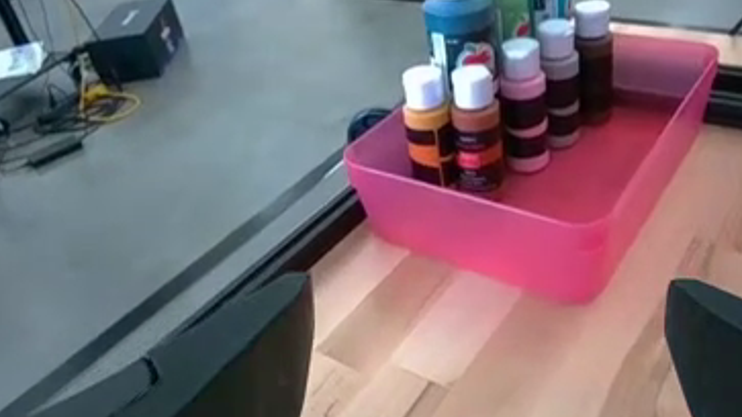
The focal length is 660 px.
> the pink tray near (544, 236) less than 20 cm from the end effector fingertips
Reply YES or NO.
NO
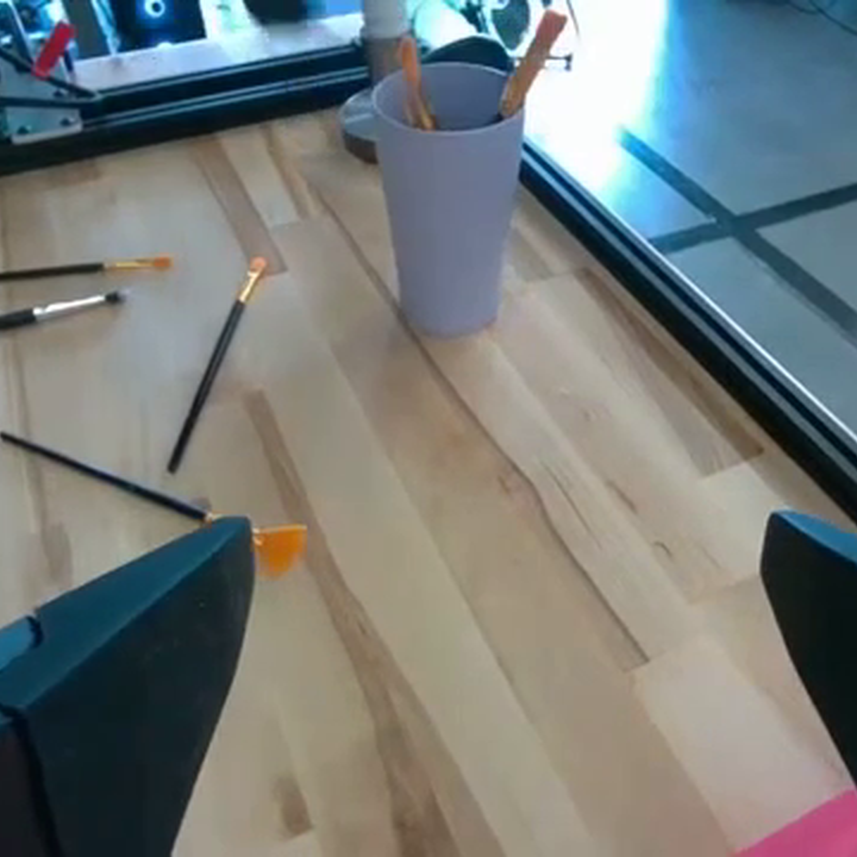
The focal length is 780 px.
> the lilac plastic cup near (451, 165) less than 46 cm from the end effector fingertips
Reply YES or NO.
YES
